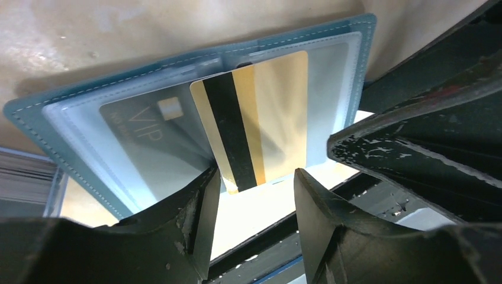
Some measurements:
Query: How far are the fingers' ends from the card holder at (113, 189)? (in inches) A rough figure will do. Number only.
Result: 3
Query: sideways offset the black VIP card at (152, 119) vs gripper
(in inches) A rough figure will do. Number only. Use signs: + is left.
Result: +2
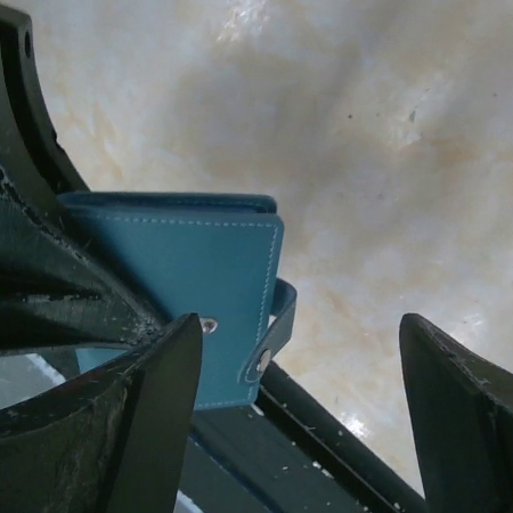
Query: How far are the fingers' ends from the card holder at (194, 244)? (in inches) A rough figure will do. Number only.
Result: 2
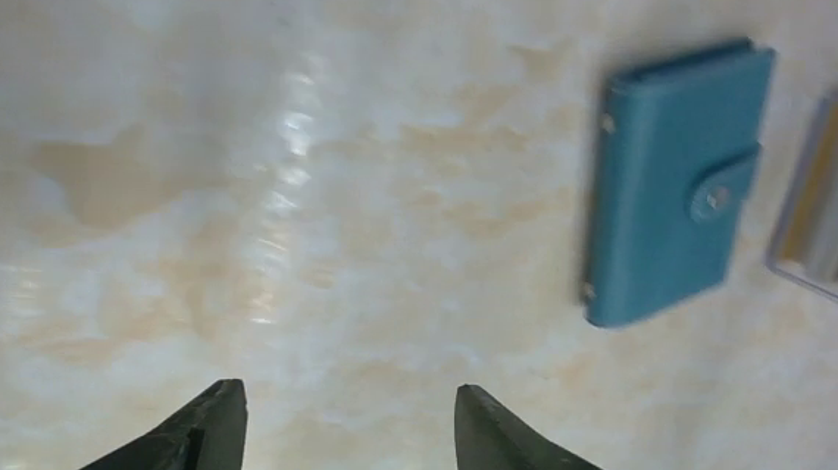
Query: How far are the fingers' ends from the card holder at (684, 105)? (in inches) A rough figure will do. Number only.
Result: 7
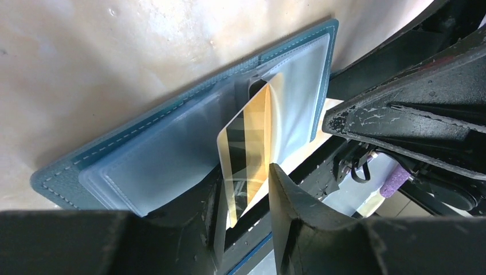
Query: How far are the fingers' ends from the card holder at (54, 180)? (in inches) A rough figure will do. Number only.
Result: 4
